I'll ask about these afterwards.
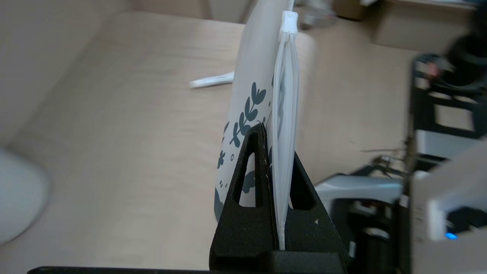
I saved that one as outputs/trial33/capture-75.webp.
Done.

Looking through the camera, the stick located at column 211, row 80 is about 13.2 in away.
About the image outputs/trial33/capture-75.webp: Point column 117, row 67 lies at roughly 14.6 in from the camera.
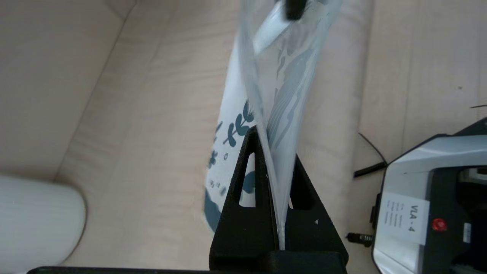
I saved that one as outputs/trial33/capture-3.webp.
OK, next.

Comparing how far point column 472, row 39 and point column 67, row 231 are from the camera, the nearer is point column 67, row 231.
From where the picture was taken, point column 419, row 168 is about 24.3 in away.
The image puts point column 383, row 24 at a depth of 40.2 in.
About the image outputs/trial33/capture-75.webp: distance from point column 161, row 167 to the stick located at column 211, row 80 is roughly 5.3 in
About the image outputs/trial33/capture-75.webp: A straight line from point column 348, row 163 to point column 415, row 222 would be 28.6 in long.
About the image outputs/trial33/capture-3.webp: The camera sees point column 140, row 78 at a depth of 12.8 in.
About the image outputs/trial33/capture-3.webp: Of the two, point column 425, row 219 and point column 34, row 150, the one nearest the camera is point column 34, row 150.
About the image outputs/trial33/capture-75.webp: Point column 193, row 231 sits 9.9 in from the camera.
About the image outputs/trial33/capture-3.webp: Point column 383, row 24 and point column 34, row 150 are 47.8 in apart.
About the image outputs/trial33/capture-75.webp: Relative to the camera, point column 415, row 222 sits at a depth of 15.6 in.
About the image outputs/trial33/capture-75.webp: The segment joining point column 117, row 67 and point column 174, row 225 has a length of 10.2 in.
